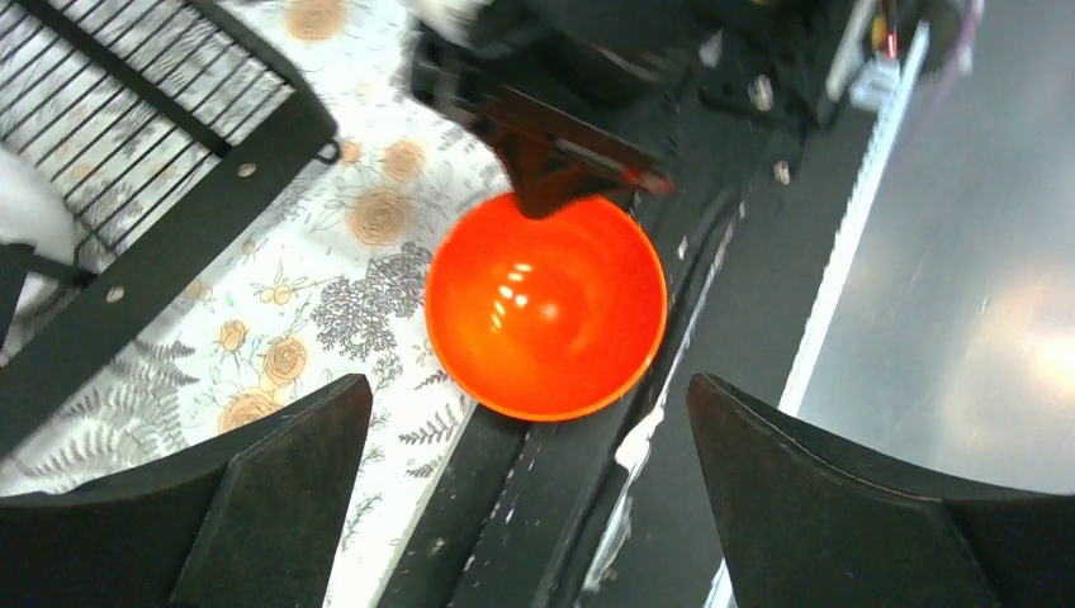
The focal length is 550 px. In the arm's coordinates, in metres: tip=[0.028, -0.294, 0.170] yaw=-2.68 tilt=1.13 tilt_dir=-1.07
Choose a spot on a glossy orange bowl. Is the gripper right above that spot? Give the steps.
Glossy orange bowl: at (547, 290)
Spot straight below the gripper: (554, 408)
Offset right in the image ≈ -0.005 m
Offset up in the image ≈ 0.063 m
Image right, in the arm's axes = (cos(yaw), sin(yaw)) = (cos(-2.68), sin(-2.68)) = (-0.895, -0.445)
Image up, in the arm's axes = (-sin(yaw), cos(yaw)) = (0.445, -0.895)
Move = offset right × image right + offset up × image up = -0.005 × (-0.895, -0.445) + 0.063 × (0.445, -0.895) = (0.033, -0.054) m
Goal = tip + move = (0.028, -0.294) + (0.033, -0.054) = (0.061, -0.348) m
Distance to move = √(0.033² + (-0.054)²) = 0.063 m
Lined up (within 0.02 m)? 0.063 ≥ 0.02, so no
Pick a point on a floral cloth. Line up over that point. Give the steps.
Floral cloth: at (297, 313)
Spot straight below the gripper: (554, 408)
Offset right in the image ≈ -0.162 m
Offset up in the image ≈ 0.063 m
Image right, in the arm's axes = (cos(yaw), sin(yaw)) = (cos(-2.68), sin(-2.68)) = (-0.895, -0.445)
Image up, in the arm's axes = (-sin(yaw), cos(yaw)) = (0.445, -0.895)
Move = offset right × image right + offset up × image up = -0.162 × (-0.895, -0.445) + 0.063 × (0.445, -0.895) = (0.173, 0.016) m
Goal = tip + move = (0.028, -0.294) + (0.173, 0.016) = (0.201, -0.278) m
Distance to move = √(0.173² + 0.016²) = 0.174 m
Already lined up (within 0.02 m)? 0.174 ≥ 0.02, so no
